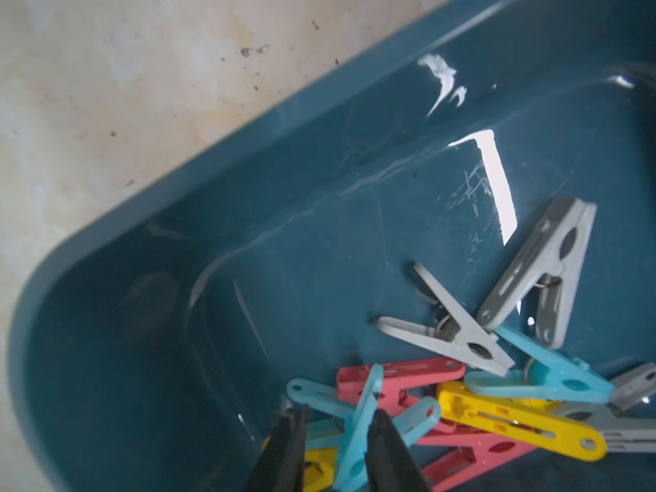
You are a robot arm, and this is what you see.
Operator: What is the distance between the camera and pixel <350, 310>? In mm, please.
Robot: 124 mm
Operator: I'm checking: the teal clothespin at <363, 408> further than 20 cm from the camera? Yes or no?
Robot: No
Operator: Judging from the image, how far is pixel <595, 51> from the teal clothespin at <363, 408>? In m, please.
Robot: 0.145 m
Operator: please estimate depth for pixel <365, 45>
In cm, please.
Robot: 10.8 cm
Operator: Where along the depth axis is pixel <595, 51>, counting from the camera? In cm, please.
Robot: 9.9 cm
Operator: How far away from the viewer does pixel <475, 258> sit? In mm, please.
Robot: 118 mm
